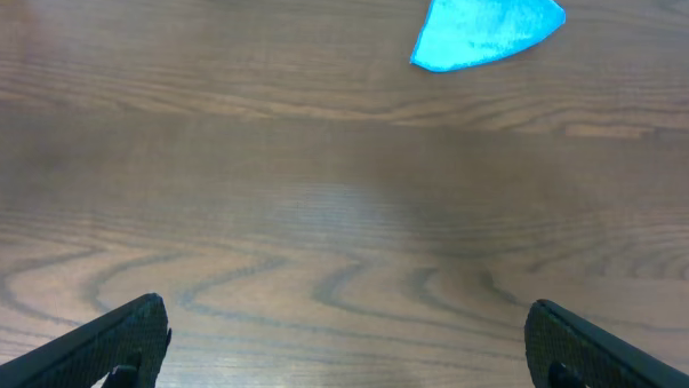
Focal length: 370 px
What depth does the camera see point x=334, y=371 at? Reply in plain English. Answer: Looks like 35.0 centimetres.
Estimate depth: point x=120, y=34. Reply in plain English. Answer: About 51.4 centimetres.
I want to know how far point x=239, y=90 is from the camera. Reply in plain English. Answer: Depth: 47.9 centimetres.
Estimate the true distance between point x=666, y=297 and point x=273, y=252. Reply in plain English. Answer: Estimated: 41.6 centimetres.
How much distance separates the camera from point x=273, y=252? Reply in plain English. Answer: It's about 39.4 centimetres away.
